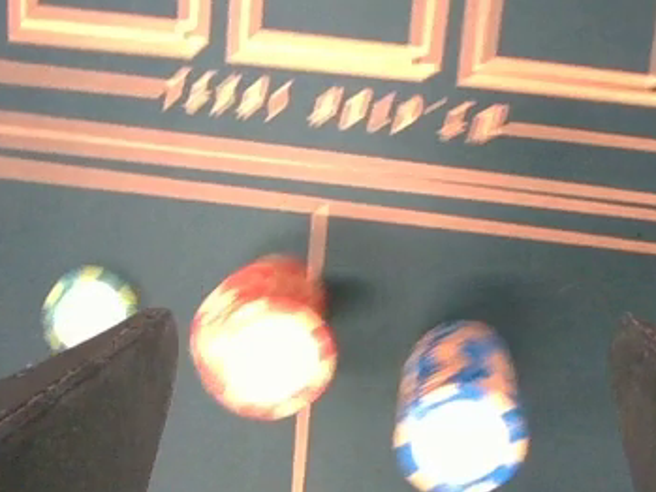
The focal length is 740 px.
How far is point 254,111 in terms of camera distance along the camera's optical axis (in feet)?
0.977

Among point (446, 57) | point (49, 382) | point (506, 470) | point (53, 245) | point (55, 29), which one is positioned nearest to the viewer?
point (49, 382)

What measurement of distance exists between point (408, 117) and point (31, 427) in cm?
21.5

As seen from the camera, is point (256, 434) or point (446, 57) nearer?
point (446, 57)

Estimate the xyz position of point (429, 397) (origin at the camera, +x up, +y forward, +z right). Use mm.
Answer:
(-49, 239, 33)

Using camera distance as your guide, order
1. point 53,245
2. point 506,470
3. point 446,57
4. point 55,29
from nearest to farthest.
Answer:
1. point 506,470
2. point 446,57
3. point 55,29
4. point 53,245

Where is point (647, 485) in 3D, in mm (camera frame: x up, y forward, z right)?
(-41, 121, 54)

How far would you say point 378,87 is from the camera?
0.936ft

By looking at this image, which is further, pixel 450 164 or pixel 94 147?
pixel 94 147

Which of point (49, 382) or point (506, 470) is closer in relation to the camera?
point (49, 382)

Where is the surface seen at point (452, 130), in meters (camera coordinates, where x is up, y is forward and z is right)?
(0.045, 0.283, 0.048)

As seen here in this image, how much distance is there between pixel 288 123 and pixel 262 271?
0.195ft

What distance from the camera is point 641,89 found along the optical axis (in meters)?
0.265

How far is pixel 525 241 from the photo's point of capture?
0.287 meters

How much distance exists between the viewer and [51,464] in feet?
0.327

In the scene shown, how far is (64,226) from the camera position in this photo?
1.068ft

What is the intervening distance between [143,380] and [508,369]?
172mm

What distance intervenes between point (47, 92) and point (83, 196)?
4.4 cm

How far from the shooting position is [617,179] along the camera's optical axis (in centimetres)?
27.4

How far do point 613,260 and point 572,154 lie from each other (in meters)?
0.045

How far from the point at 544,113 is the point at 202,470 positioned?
0.214 metres

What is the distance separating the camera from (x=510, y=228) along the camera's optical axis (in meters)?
0.287

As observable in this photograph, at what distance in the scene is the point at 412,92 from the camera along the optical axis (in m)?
0.283
